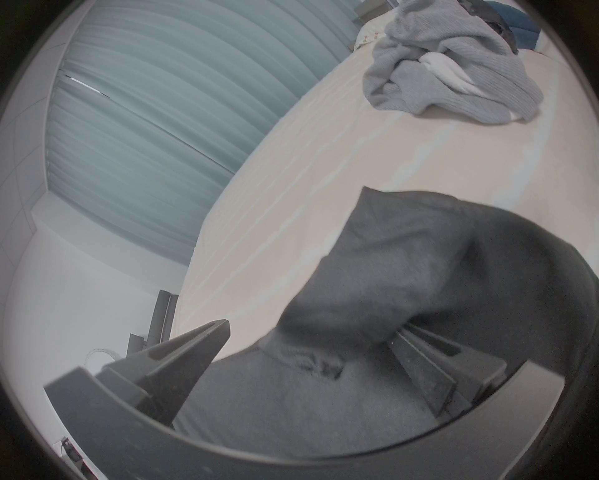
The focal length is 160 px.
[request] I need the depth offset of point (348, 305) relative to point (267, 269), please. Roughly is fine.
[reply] roughly -108 mm
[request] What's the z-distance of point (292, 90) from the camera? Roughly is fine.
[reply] roughly 866 mm
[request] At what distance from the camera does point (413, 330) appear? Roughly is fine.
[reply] roughly 63 mm
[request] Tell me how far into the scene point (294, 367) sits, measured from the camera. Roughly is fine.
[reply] roughly 108 mm
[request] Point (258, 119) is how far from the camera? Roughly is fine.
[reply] roughly 979 mm
